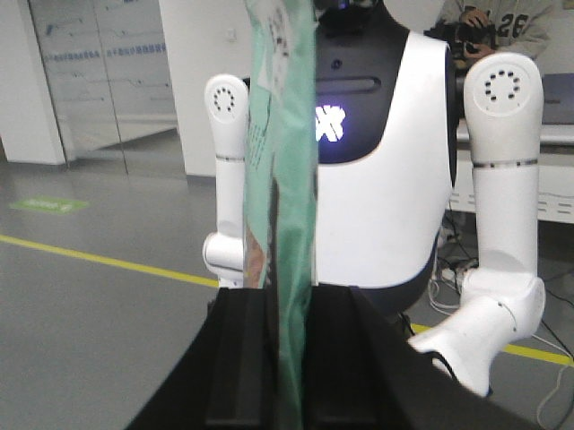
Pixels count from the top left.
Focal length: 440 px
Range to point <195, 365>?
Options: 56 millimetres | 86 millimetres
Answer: 86 millimetres
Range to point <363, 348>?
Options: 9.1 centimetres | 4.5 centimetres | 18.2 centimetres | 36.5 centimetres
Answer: 9.1 centimetres
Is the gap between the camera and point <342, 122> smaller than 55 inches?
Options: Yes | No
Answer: Yes
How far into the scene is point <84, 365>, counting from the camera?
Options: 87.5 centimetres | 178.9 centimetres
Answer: 178.9 centimetres
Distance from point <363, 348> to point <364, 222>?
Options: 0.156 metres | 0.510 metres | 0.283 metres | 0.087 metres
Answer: 0.510 metres
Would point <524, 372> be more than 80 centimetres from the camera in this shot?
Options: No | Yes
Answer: Yes
